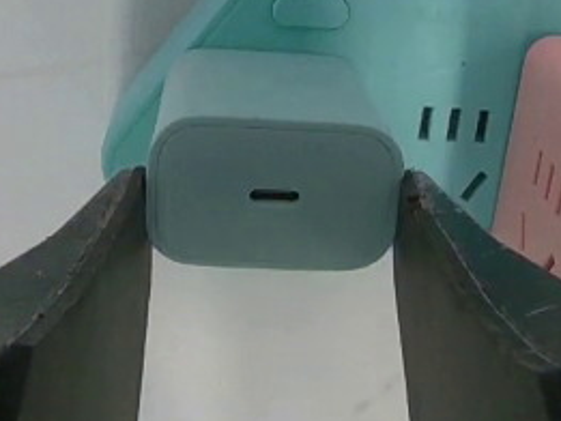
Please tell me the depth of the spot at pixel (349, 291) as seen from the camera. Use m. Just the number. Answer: 0.094
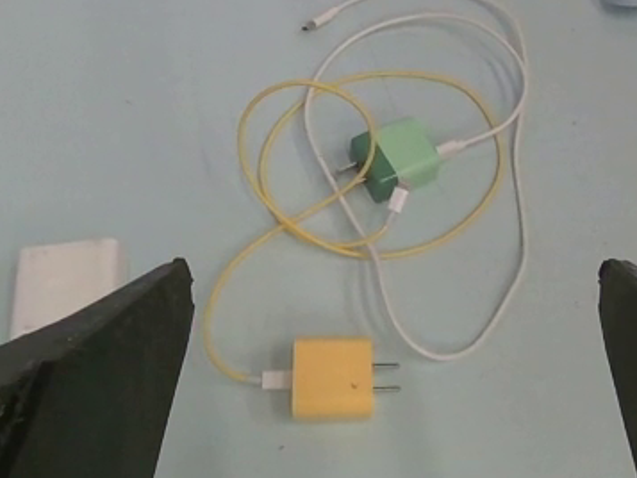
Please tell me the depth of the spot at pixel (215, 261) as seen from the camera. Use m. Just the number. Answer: 0.428
